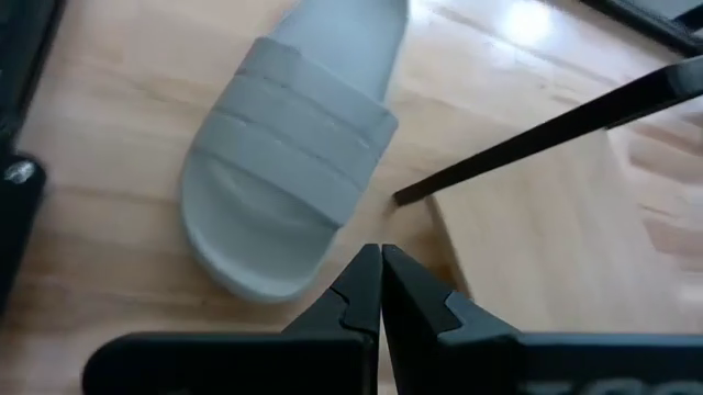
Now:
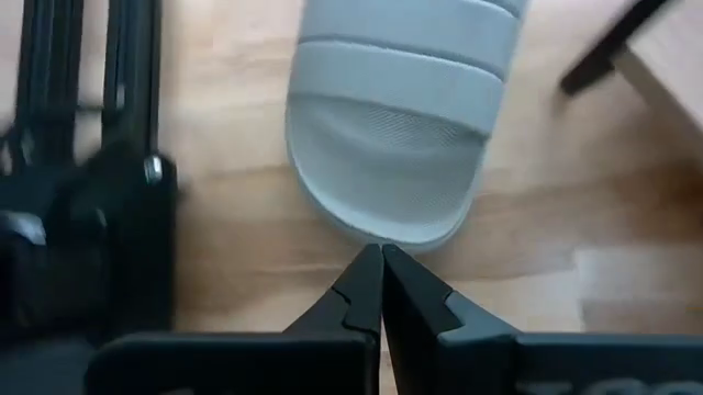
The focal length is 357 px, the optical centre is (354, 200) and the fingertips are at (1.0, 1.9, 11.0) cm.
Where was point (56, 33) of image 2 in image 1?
out of view
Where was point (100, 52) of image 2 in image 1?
out of view
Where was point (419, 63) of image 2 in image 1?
[308, 162]
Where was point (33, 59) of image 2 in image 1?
out of view
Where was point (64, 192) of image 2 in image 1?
out of view
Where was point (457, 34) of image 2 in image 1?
[339, 152]
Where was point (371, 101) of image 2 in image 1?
[263, 178]
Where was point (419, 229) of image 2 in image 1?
[274, 284]
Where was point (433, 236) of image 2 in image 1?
[285, 292]
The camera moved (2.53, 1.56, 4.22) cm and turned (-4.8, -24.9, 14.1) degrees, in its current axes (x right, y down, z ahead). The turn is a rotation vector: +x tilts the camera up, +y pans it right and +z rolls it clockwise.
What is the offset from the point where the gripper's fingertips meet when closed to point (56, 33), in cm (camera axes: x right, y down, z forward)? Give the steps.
Same point in image 1: out of view, so can't triangulate
Estimated depth ~ 22.1 cm
Right of the camera ~ -18.7 cm
Down from the camera ~ -10.5 cm
Offset = (right, down, depth) - fingertips = (-18.7, -10.5, 22.1) - (1.0, 1.9, 11.0) = (-19.7, -12.4, 11.1) cm
Between the fingers? no
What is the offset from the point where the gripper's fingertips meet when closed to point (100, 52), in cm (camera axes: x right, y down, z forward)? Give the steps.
Same point in image 1: out of view, so can't triangulate
Estimated depth ~ 22.0 cm
Right of the camera ~ -15.9 cm
Down from the camera ~ -9.3 cm
Offset = (right, down, depth) - fingertips = (-15.9, -9.3, 22.0) - (1.0, 1.9, 11.0) = (-16.9, -11.2, 11.0) cm
Between the fingers? no
